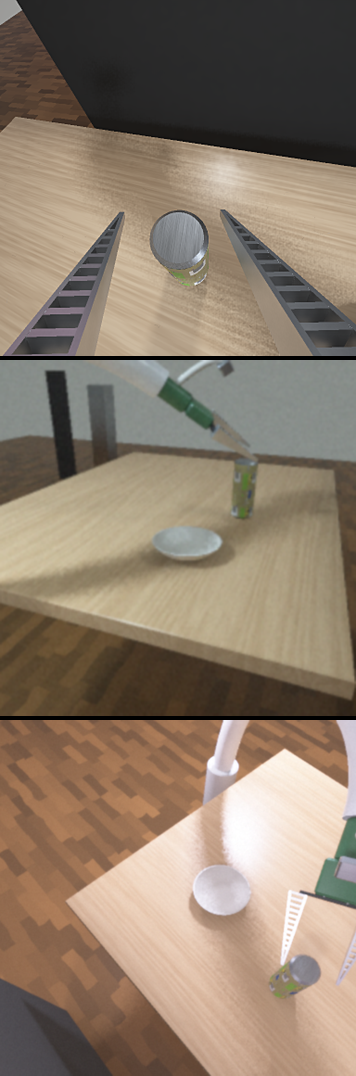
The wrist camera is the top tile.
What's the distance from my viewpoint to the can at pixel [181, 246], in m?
0.178 meters
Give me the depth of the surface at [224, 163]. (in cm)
38.1 centimeters
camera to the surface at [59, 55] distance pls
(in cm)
61.9 centimeters
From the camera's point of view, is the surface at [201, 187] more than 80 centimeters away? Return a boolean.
false
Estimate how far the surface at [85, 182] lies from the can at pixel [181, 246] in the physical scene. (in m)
0.289 meters
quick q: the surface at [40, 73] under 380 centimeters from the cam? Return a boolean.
true
